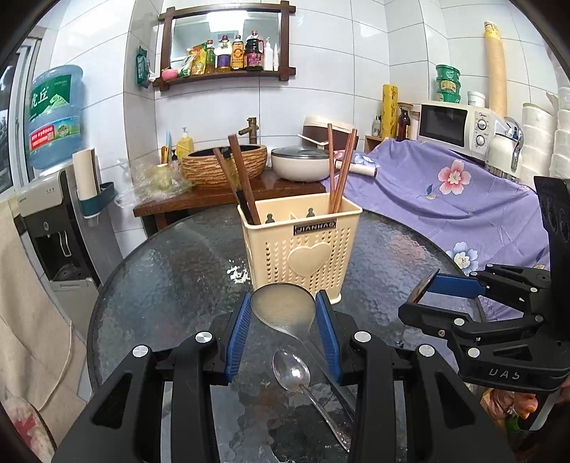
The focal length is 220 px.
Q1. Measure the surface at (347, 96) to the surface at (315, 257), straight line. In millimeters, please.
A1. 1308mm

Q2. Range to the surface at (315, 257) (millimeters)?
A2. 265mm

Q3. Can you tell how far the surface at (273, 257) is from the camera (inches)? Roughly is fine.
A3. 10in

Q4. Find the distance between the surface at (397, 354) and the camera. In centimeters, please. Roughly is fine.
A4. 7cm

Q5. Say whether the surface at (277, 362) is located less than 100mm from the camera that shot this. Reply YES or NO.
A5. NO

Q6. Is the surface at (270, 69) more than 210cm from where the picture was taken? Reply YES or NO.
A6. NO

